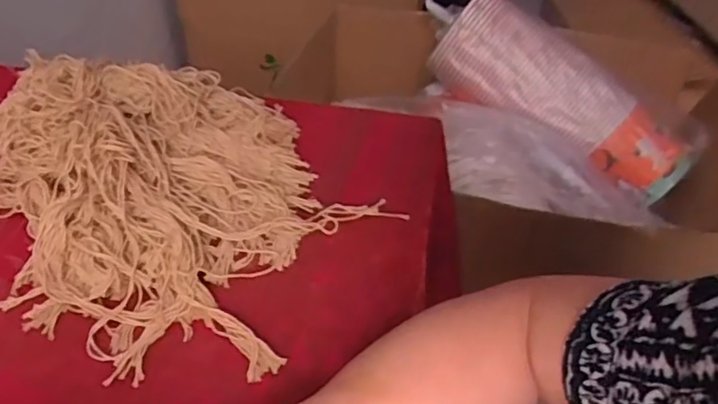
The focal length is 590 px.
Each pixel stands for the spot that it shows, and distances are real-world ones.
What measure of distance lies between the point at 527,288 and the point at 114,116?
0.356m

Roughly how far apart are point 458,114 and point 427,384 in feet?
2.203

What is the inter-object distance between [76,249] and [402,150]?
33.7cm

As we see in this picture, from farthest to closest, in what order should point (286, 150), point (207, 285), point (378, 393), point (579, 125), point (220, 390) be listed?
point (579, 125), point (286, 150), point (207, 285), point (220, 390), point (378, 393)

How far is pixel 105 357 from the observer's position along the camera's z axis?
39.4 cm

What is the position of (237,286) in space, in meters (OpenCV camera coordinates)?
(-0.094, 0.065, 0.446)

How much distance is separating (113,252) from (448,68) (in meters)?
0.744

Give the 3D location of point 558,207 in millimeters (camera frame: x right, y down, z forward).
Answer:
(290, 8, 882)

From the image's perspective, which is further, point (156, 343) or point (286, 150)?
point (286, 150)

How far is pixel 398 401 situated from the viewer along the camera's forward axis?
0.330 m

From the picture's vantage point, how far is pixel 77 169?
45.8 centimetres

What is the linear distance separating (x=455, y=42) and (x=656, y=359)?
2.627 feet

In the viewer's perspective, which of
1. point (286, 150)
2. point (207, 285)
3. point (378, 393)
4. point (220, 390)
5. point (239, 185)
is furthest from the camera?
point (286, 150)

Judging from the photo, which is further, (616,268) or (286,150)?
(616,268)

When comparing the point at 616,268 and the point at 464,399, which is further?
the point at 616,268

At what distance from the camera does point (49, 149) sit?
47.4cm

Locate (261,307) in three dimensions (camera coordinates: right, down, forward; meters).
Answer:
(-0.073, 0.078, 0.428)

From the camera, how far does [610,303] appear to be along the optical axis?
330 mm

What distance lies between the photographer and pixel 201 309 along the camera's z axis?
0.425 metres

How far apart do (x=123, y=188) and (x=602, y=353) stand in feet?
1.195

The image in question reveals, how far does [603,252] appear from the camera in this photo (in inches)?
28.86

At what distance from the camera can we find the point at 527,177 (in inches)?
34.81

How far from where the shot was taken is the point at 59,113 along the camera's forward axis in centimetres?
47.9
